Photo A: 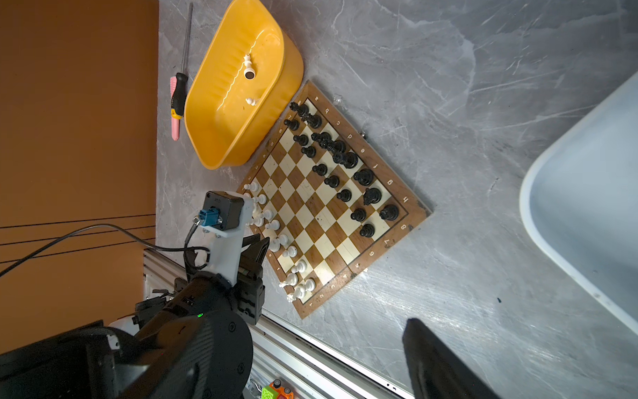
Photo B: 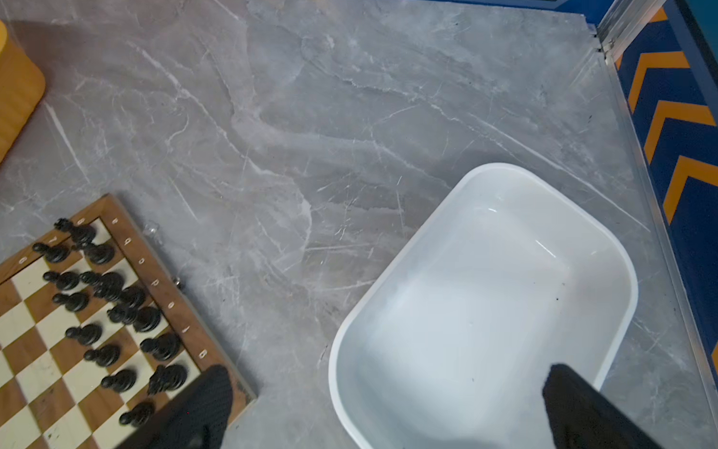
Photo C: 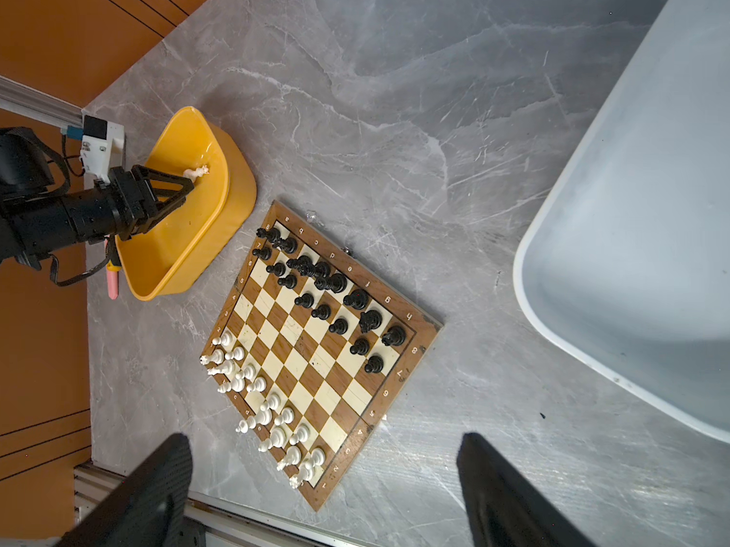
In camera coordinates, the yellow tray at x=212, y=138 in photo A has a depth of 18 inches.
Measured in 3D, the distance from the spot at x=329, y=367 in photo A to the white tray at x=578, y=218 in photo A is 13 inches.
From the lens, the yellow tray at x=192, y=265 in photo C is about 16 inches away.
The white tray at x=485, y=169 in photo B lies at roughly 11 inches from the camera.
